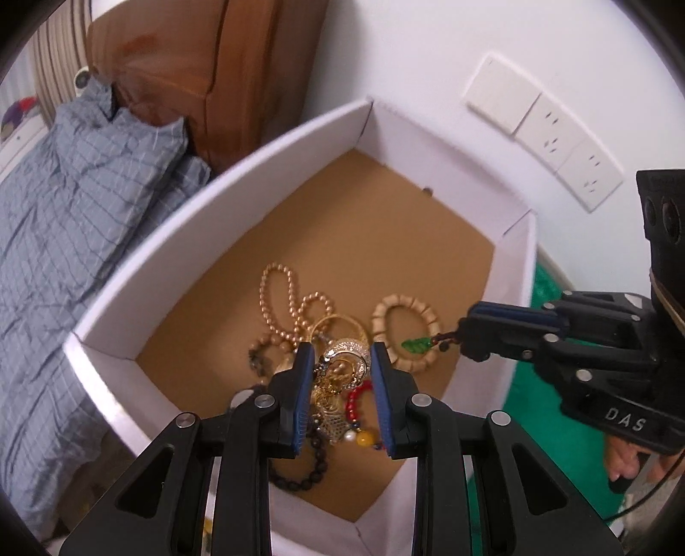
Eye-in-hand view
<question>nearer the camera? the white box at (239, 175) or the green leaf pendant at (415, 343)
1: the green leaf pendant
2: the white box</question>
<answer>2</answer>
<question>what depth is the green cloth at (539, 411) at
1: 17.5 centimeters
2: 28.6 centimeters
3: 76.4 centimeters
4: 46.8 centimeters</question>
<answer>2</answer>
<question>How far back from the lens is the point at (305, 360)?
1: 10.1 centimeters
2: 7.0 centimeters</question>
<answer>1</answer>
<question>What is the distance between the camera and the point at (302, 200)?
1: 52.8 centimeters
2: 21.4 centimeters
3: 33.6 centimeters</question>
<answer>3</answer>
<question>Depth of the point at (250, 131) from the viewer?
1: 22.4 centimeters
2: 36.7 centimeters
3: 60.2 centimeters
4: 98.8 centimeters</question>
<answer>2</answer>
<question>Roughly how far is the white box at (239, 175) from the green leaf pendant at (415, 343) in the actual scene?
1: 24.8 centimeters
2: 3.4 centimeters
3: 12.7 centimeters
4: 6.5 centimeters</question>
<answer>1</answer>
